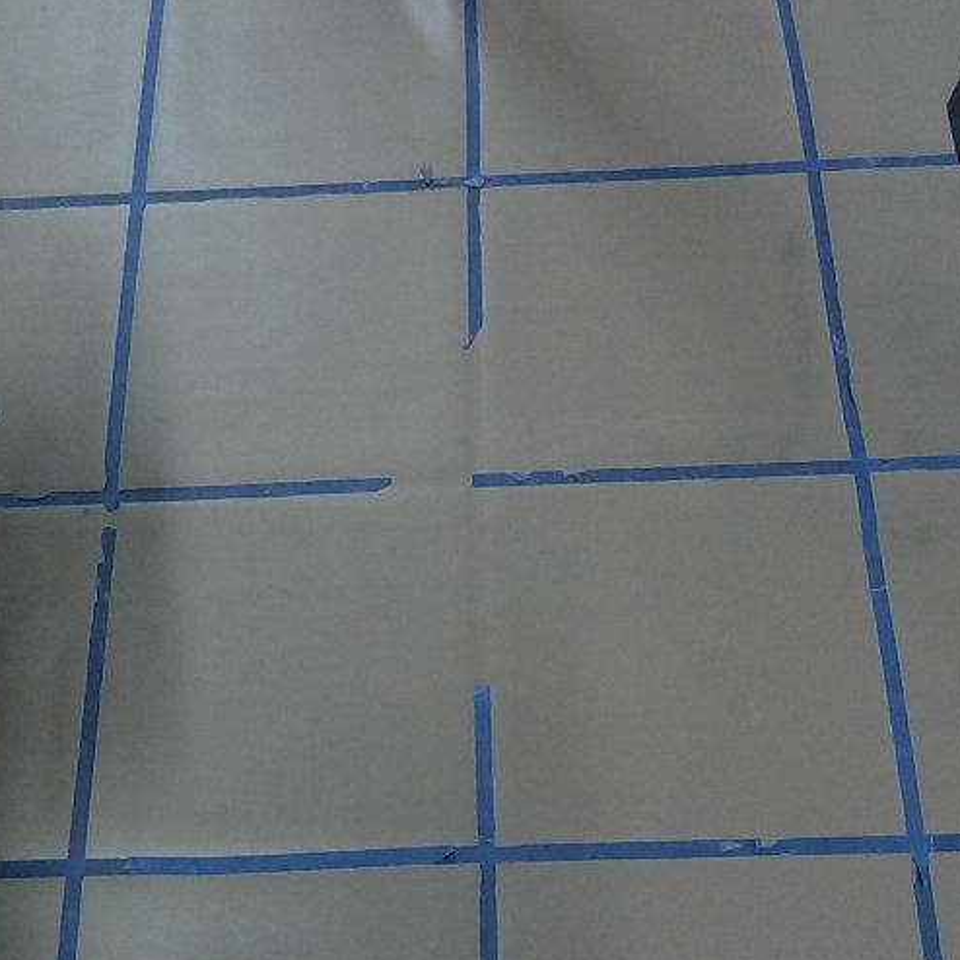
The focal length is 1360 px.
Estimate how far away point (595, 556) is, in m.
0.862
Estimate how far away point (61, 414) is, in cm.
91.9
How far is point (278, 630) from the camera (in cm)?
84.8
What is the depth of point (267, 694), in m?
0.831
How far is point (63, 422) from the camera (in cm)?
91.7
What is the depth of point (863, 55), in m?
1.006
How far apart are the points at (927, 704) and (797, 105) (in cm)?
45.1
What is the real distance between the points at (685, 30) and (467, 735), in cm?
56.9
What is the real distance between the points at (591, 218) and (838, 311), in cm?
18.2
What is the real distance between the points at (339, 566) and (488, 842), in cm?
19.7
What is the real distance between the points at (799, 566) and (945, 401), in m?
0.157
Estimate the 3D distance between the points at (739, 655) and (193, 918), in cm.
35.8
